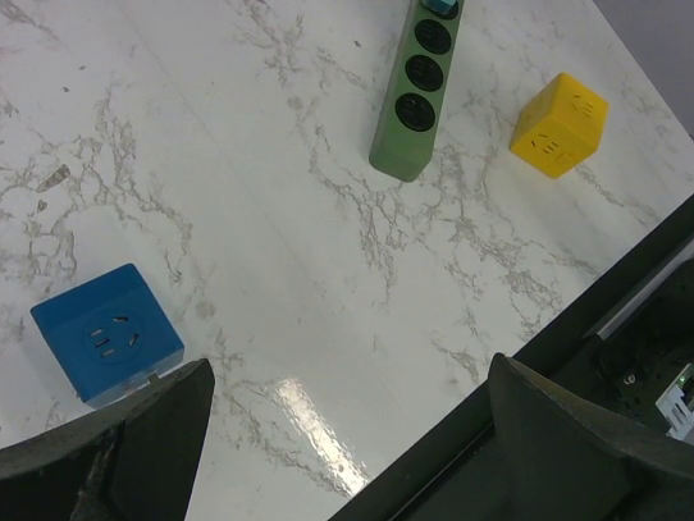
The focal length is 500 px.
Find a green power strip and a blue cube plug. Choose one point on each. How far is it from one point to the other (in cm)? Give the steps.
Green power strip: pixel (411, 112), depth: about 42.1 cm
Blue cube plug: pixel (106, 329), depth: about 27.1 cm
Gap in the image plane: about 25.4 cm
Depth gap = 42.1 - 27.1 = 15.0 cm
Straight-line distance = sqrt(gap in the image plane^2 + depth gap^2) = sqrt(25.4^2 + 15.0^2) = 29.5 cm
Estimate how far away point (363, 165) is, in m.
0.427
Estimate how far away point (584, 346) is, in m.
0.459
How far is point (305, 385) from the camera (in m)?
0.361
